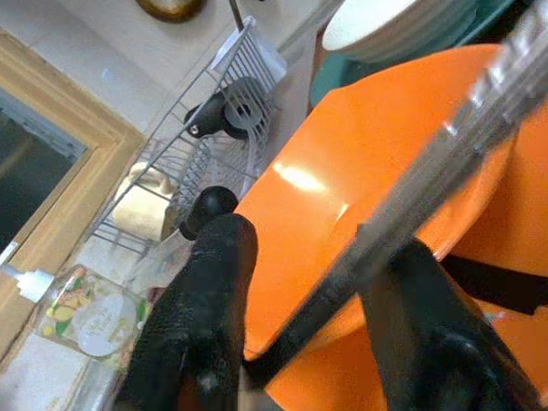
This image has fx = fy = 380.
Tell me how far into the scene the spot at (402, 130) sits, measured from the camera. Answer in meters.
About 0.231 meters from the camera.
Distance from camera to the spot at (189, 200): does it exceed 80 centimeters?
No.
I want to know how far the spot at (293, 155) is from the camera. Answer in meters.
0.287 meters from the camera.
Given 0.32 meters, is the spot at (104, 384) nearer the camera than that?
No.
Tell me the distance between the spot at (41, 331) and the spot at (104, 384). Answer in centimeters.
Roughly 11.8 centimeters.
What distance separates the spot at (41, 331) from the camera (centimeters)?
The spot at (41, 331) sits about 35.4 centimeters away.
